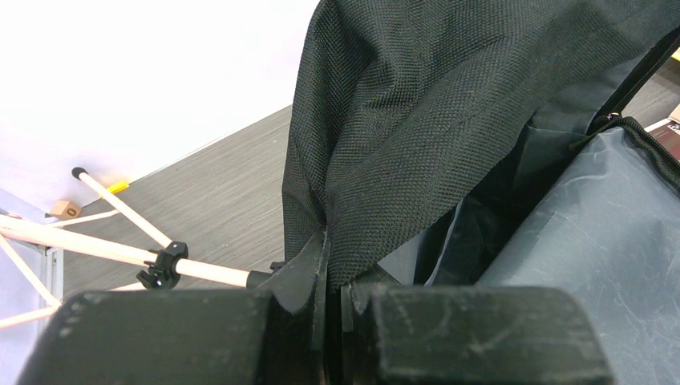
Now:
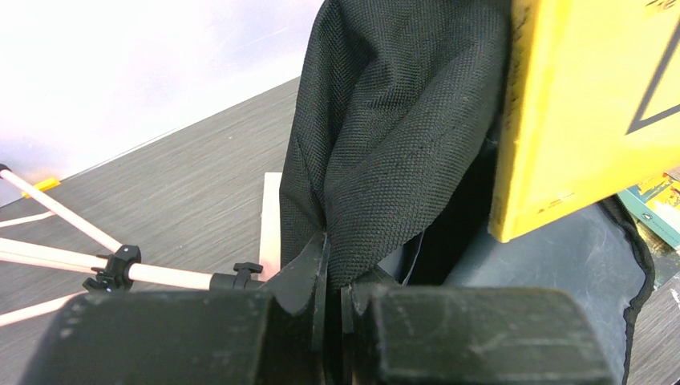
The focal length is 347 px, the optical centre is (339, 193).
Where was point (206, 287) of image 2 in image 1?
[244, 284]
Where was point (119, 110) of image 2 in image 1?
[176, 118]
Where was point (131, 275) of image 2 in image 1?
[177, 269]
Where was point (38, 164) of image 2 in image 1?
[110, 168]
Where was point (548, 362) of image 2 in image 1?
on the gripper
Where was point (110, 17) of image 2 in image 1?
[166, 34]
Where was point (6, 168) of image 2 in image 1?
[83, 171]
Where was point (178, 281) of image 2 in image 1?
[219, 276]
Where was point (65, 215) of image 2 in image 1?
[128, 214]
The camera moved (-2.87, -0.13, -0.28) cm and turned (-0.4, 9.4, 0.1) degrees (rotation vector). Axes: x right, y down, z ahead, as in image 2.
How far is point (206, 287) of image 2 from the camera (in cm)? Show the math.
In image 1: (244, 284)
Lens distortion: small
With the camera's turn undone = (244, 284) rotated by (0.4, -9.4, -0.1) degrees = (180, 287)
Shift in x = 180 - 206 = -26 px
Pixels from centre = 180 - 339 = -159 px
Depth = (focal length * move right - pixels from centre * move ahead) / shift = (347 * (-2.87) - (-159) * (-0.28)) / (-26) = (-995.89 - 44.52) / (-26) = -1040.41 / (-26) = 40.0 cm
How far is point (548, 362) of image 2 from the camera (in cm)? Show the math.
In image 1: it moves with the camera, so can't triangulate
Estimated depth ≈ 3.0 cm
